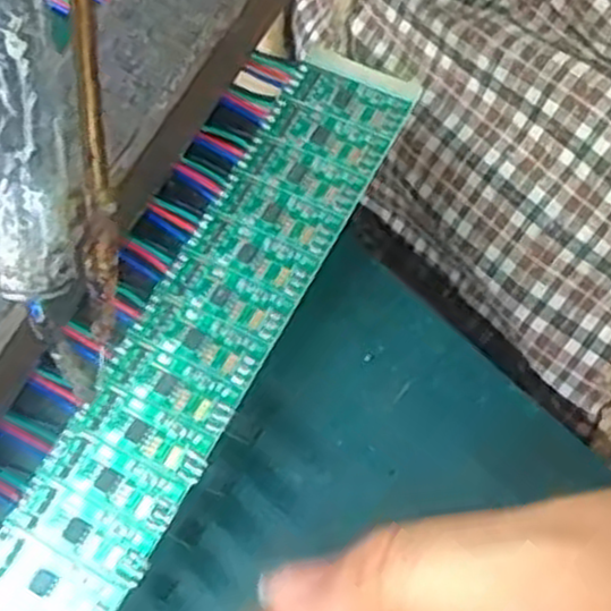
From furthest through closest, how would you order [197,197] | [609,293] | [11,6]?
[609,293] → [197,197] → [11,6]

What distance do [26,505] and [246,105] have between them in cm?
11.0

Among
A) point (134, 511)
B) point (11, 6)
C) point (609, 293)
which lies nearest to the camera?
point (11, 6)

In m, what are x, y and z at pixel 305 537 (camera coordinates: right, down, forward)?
(0.000, 0.055, 0.207)

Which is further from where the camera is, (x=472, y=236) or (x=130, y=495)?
(x=472, y=236)

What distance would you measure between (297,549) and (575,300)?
11.1 cm

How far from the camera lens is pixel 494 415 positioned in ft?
0.694

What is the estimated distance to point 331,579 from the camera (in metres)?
0.158

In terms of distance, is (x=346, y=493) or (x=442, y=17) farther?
(x=442, y=17)

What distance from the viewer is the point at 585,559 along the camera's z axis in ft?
0.444

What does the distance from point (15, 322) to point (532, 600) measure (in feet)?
0.385

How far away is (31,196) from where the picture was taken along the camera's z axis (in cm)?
15.1

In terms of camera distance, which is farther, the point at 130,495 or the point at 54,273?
the point at 130,495

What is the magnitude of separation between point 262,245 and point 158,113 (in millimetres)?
39

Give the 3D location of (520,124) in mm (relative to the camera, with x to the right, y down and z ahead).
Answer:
(62, -52, 248)

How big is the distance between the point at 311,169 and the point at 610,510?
11.2 cm

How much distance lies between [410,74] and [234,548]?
0.152 metres

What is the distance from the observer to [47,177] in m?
0.151

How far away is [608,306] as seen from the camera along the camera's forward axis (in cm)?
25.0

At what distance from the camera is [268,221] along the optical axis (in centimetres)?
21.2

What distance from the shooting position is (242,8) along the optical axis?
211 mm

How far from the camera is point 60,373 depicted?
20.4 cm

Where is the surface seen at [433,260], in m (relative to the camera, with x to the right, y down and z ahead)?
(0.045, -0.016, 0.307)
